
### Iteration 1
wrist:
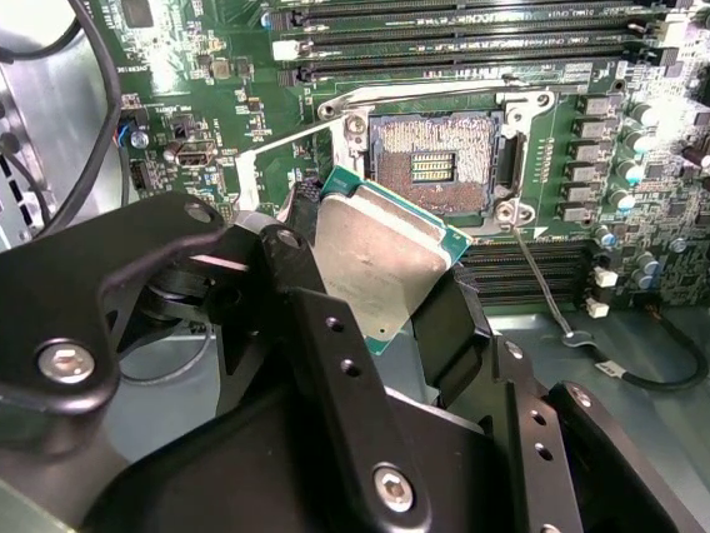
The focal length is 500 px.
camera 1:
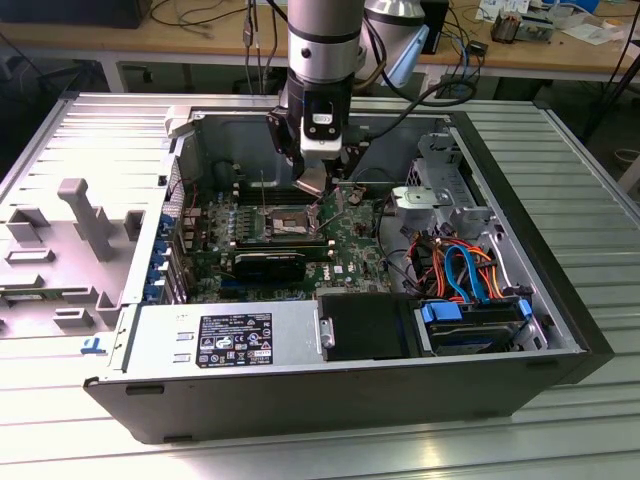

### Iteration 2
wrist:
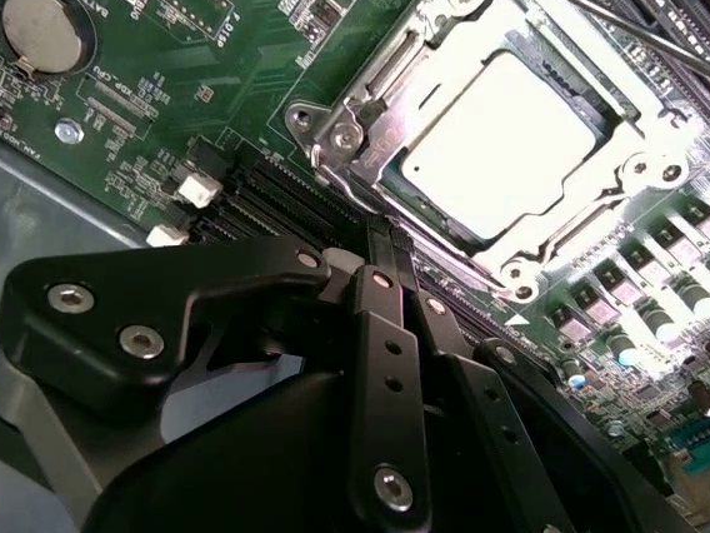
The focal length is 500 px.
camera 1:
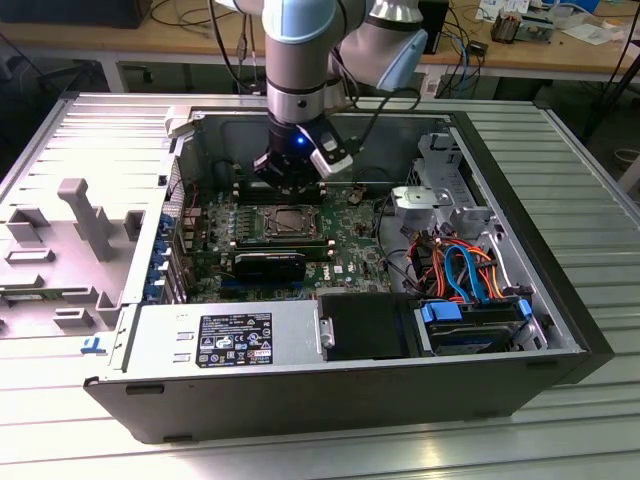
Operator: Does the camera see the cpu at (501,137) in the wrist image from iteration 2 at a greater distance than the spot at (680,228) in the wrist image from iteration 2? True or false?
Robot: false
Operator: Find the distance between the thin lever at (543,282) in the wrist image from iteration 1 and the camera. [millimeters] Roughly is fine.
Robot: 269 mm
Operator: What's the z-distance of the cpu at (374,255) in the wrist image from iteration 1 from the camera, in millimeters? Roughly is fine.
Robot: 148 mm
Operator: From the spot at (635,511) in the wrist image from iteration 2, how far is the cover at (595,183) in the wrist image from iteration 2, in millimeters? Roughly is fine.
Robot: 91 mm
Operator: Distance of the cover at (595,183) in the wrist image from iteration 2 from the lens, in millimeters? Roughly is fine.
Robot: 144 mm
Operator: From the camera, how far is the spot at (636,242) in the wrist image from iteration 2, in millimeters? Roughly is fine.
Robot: 161 mm
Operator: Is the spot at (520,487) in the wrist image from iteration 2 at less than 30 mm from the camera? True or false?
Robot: false
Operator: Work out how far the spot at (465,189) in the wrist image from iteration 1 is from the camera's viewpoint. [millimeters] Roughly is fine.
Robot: 239 mm
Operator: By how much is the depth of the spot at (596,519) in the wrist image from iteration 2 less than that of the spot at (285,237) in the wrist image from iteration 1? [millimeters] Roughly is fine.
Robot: 31 mm
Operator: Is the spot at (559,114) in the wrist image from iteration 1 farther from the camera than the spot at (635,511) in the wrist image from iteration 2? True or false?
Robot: true
